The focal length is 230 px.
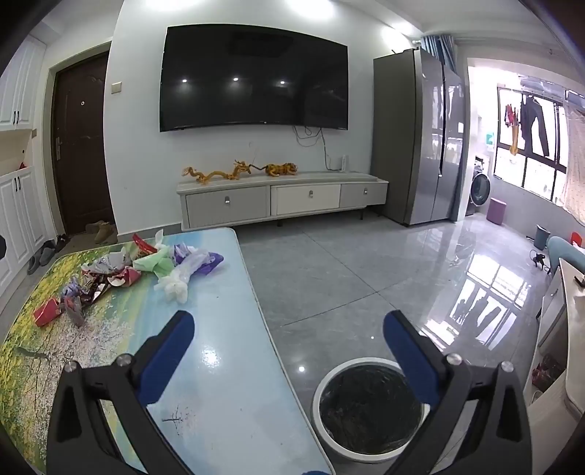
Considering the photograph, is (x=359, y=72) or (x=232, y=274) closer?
(x=232, y=274)

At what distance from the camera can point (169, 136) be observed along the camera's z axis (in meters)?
1.295

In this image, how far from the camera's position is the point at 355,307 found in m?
0.969

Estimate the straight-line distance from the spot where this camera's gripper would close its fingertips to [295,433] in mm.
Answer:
140

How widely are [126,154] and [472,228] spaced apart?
11.387 feet

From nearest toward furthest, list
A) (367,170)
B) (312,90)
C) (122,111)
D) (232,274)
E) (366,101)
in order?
1. (232,274)
2. (122,111)
3. (312,90)
4. (366,101)
5. (367,170)

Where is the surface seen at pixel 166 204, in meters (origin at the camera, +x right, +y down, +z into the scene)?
(-0.937, -0.319, 1.506)

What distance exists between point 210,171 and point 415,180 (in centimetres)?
168.7

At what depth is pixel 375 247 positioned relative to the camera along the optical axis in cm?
151.0

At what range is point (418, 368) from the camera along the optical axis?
69 mm

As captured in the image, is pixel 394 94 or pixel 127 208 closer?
pixel 127 208

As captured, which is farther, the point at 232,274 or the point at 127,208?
the point at 127,208

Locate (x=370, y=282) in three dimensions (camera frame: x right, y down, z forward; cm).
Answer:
(43.5, 19.5, 114.5)

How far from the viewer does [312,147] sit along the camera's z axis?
179.7 cm

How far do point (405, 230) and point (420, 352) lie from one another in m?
2.025

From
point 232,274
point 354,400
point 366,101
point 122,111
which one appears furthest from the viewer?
point 366,101

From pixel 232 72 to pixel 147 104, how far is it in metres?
0.648

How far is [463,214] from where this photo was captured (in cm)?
219.7

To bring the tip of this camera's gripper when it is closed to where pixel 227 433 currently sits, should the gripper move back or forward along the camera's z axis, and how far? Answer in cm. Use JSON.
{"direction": "forward", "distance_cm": 2.1}

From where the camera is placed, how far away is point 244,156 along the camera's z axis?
1598 mm

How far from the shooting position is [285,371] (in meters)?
0.222

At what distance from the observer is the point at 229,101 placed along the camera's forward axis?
1312 mm

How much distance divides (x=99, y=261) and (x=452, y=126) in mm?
2696

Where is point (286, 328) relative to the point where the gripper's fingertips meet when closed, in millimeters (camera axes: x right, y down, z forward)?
(-12, 293, 730)

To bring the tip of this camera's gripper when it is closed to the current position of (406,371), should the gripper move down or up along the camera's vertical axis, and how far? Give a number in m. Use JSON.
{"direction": "down", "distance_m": 0.018}

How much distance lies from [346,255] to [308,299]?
49.8 centimetres

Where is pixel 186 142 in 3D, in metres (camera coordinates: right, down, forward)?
(-0.738, -0.745, 1.370)
